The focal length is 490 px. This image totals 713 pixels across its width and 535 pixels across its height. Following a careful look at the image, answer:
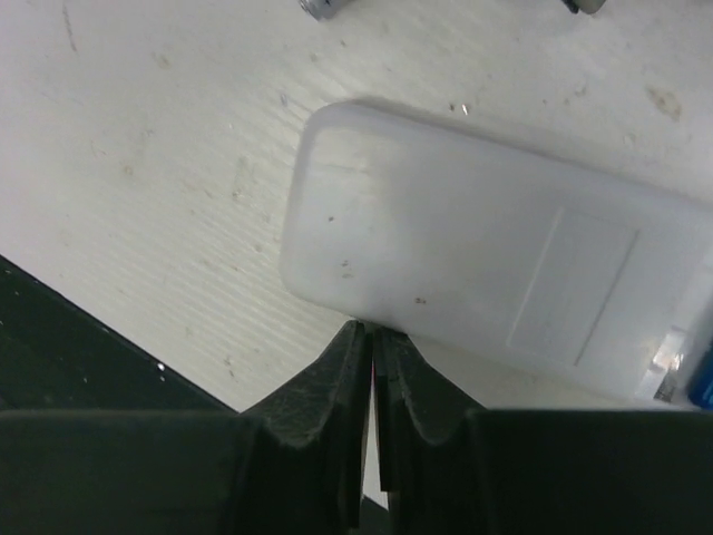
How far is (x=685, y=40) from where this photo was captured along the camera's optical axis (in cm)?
10.5

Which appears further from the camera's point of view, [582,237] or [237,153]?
[237,153]

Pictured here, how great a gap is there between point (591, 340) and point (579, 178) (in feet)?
0.142

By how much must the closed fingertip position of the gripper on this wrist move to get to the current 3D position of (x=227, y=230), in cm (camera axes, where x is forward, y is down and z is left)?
(0.3, -3.0, 4.5)

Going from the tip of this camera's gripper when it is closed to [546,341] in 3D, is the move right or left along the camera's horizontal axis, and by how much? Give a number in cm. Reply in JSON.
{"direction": "right", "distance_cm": 4.6}

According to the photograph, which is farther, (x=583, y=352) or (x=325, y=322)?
(x=325, y=322)

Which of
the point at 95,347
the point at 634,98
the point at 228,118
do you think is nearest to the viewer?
the point at 634,98

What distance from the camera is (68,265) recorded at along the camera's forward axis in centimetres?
17.4

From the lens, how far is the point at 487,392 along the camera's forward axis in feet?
0.490

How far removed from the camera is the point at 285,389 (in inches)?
3.50

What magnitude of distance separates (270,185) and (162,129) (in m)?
0.037

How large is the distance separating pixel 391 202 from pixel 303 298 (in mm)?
41

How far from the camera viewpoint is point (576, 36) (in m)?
0.110

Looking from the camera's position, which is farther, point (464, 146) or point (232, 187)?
point (232, 187)

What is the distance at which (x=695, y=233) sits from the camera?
11.2 centimetres

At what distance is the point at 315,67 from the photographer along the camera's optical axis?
0.421 ft

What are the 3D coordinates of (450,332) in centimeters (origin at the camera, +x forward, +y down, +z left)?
(13.5, 1.8, -2.7)

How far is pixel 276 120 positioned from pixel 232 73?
1.7cm

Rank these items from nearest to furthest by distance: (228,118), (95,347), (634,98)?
(634,98) → (228,118) → (95,347)

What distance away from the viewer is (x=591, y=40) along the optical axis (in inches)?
4.32

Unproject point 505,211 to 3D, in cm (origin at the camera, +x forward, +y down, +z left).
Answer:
(12.0, -1.4, -3.8)

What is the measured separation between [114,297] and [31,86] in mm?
71

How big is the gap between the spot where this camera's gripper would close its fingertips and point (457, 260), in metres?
0.037

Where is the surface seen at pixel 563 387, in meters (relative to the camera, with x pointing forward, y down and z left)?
(0.141, 0.036, -0.062)

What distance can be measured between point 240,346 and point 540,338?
0.098 metres

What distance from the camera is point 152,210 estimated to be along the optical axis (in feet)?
0.515

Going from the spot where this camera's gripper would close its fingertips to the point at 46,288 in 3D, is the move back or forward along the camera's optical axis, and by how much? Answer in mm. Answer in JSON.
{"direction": "forward", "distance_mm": 32}
